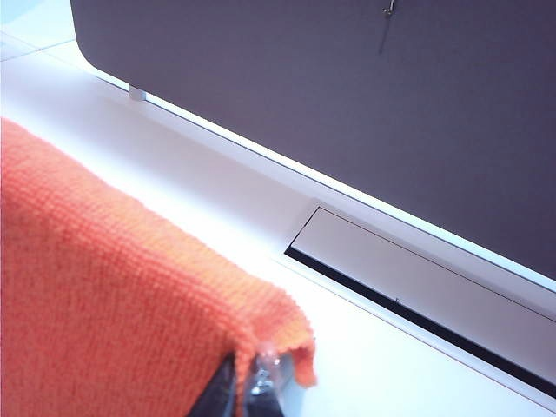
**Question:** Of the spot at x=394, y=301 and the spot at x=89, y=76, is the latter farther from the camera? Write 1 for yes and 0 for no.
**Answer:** 1

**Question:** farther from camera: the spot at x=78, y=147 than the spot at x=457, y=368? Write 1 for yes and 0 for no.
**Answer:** 1

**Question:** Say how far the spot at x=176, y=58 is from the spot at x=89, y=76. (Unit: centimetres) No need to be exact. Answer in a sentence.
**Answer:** Measured point to point, the spot at x=176, y=58 and the spot at x=89, y=76 are 19 cm apart.

